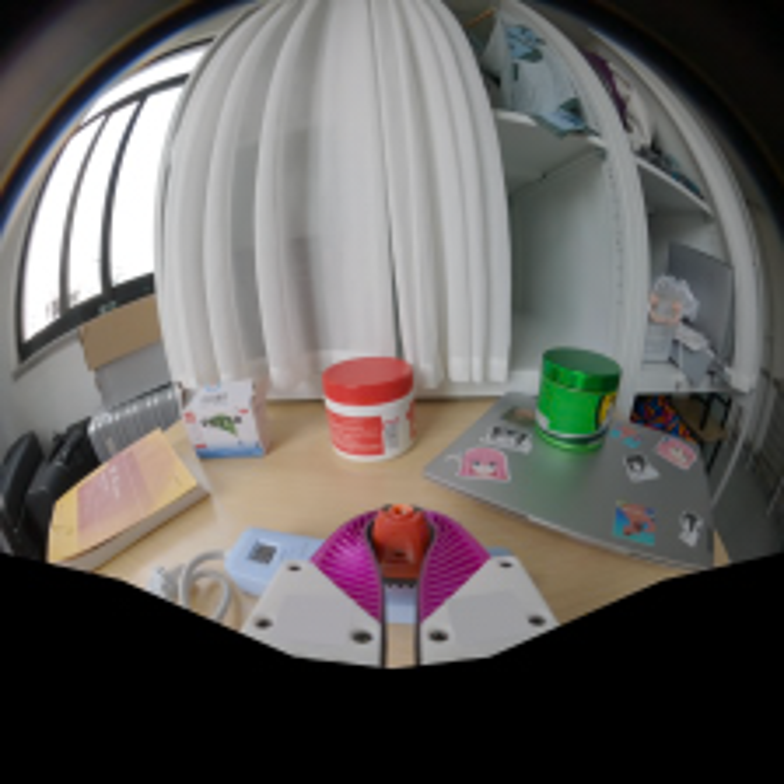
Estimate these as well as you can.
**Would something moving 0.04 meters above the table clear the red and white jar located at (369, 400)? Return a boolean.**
False

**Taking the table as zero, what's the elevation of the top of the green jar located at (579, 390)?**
The top of the green jar located at (579, 390) is 0.100 meters above the table.

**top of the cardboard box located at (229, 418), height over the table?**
Measured up from the table, the highest point of the cardboard box located at (229, 418) is at 0.079 meters.

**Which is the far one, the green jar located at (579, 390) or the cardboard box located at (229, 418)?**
Looking at the green jar located at (579, 390) and the cardboard box located at (229, 418), the one further back is the cardboard box.

